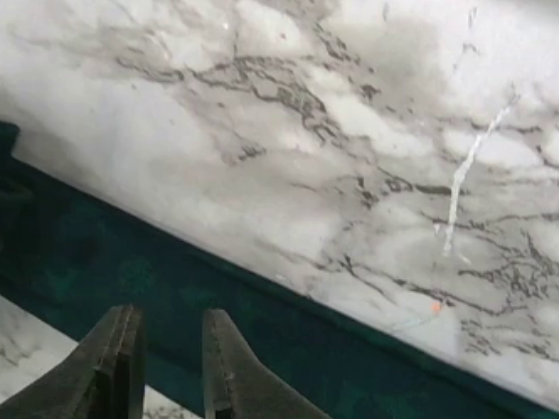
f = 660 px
From the lens, the point at (160, 36) is about 7.5 inches away.
From the lens, the point at (160, 187) is about 7.6 inches away.
Looking through the camera, the point at (103, 290) is about 7.6 inches away.
Looking through the camera, the point at (133, 100) is about 7.6 inches away.
